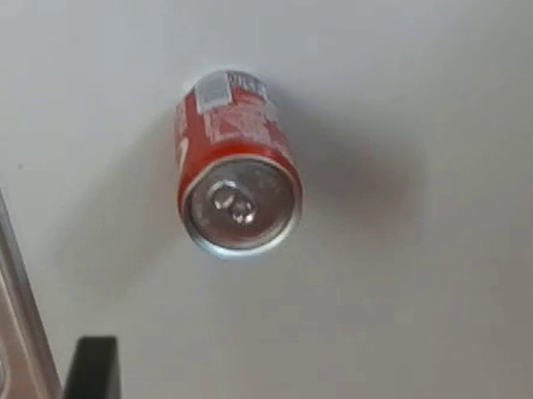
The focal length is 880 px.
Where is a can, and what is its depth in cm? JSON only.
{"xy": [238, 177], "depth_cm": 38.6}
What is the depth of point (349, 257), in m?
0.537
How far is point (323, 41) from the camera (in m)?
0.462
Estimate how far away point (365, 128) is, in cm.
48.9
